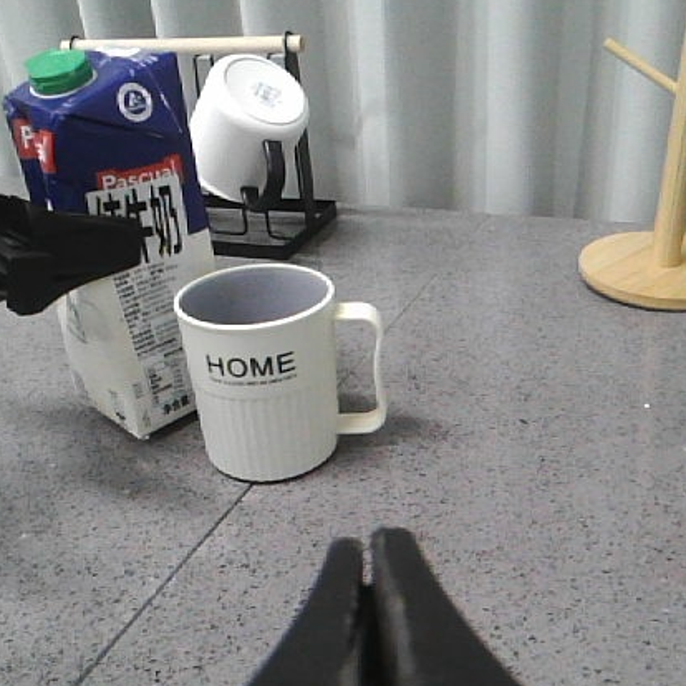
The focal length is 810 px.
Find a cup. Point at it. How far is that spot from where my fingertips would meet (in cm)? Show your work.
Where the fingertips would meet: at (378, 595), depth ≈ 11.7 cm
Cup: at (236, 340), depth ≈ 39.2 cm
Ahead = object depth - fingertip depth = 39.2 - 11.7 = 27.5 cm
Right of the fingertips ≈ -6.2 cm
Down from the fingertips ≈ -4.7 cm
Straight-line distance = sqrt(ahead^2 + right^2 + down^2) = sqrt(27.5^2 + (-6.2)^2 + (-4.7)^2) = 28.6 cm
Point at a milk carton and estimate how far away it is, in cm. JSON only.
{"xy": [95, 118], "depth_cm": 38.8}
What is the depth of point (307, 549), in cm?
39.3
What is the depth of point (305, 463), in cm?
43.9
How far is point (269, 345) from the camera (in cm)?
39.5
